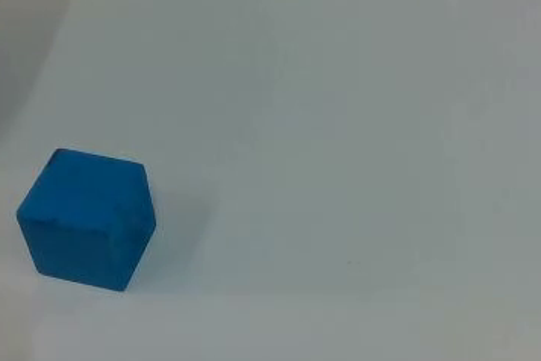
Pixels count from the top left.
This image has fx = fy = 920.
> the blue cube how wide
[a] 21.8 centimetres [b] 4.2 centimetres [c] 12.6 centimetres [d] 7.3 centimetres
[d]
